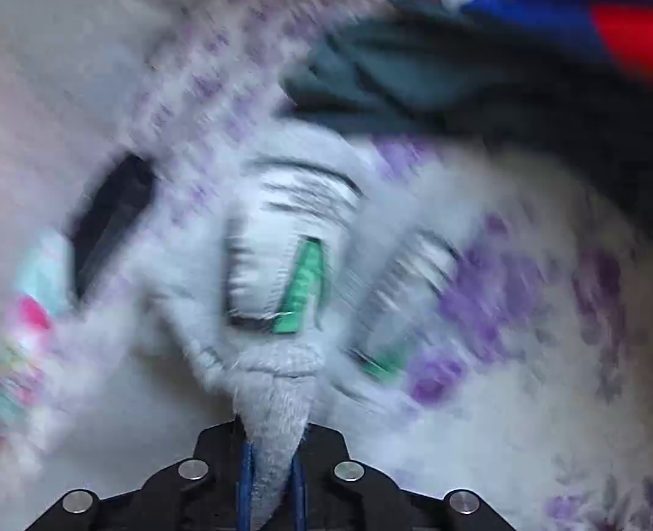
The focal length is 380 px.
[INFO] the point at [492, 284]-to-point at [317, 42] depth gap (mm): 163
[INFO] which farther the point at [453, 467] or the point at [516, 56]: point at [516, 56]
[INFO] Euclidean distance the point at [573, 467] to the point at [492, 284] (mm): 64
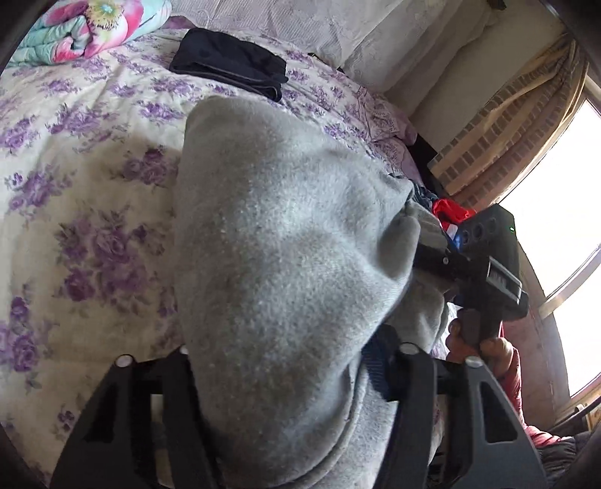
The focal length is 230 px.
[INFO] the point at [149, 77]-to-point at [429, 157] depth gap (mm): 542
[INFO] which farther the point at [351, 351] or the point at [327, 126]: point at [327, 126]
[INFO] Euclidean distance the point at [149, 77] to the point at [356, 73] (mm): 699
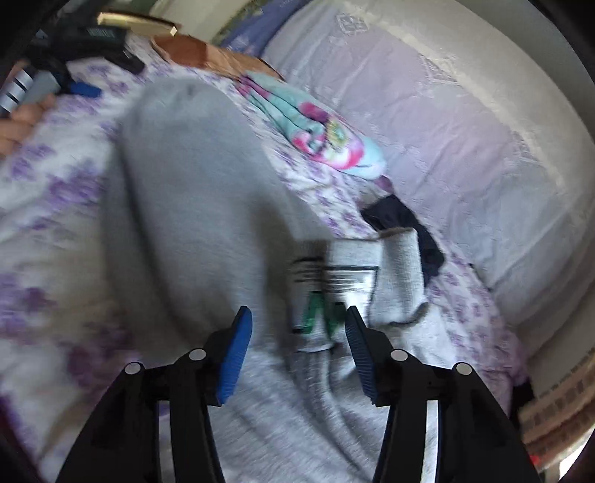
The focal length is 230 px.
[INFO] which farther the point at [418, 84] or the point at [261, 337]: point at [418, 84]
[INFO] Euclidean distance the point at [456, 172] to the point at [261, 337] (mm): 849
